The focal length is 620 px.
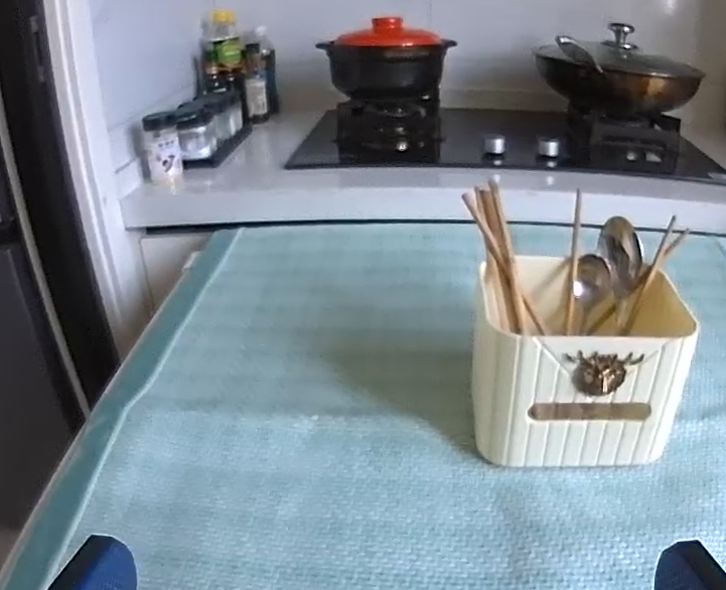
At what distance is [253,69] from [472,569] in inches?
45.24

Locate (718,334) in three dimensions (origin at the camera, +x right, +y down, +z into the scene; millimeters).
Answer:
(404, 36, 627)

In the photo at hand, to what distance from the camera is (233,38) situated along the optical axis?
48.19 inches

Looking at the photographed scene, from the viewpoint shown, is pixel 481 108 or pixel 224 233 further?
pixel 481 108

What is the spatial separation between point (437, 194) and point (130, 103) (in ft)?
1.730

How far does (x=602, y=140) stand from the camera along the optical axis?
103.3 cm

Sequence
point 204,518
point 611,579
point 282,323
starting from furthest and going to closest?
point 282,323 → point 204,518 → point 611,579

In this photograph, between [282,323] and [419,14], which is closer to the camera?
[282,323]

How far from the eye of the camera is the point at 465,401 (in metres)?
0.553

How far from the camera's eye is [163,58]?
106.4cm

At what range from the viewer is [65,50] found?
2.471 feet

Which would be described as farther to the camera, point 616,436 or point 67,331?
point 67,331

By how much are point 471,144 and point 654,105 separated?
1.090 feet

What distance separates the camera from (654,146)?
1.019 meters

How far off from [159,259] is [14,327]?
1.025 ft

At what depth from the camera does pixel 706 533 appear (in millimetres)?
388

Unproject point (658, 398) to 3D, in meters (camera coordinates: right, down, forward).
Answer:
(0.222, 0.074, 0.427)

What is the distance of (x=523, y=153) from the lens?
1.011 meters

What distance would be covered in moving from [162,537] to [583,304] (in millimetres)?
394

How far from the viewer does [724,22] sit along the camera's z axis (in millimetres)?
1179

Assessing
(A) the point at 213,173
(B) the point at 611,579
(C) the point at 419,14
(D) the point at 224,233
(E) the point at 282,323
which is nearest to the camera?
(B) the point at 611,579

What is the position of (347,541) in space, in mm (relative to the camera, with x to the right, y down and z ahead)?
(-12, 175, 420)

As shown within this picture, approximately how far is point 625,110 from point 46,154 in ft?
3.087
